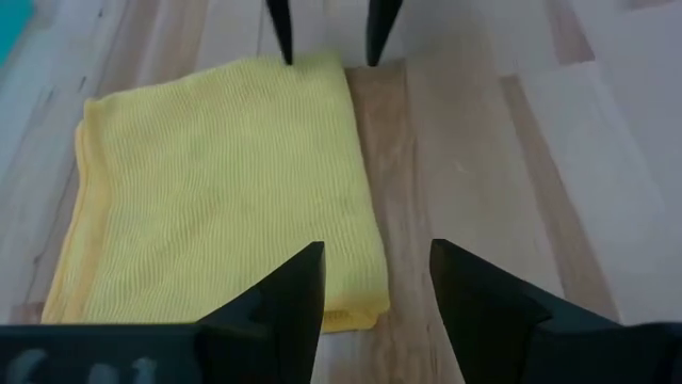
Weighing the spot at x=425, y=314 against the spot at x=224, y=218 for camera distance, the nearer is the spot at x=425, y=314.
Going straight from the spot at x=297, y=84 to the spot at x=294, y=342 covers 0.146 meters.
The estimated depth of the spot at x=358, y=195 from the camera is 0.154 meters.
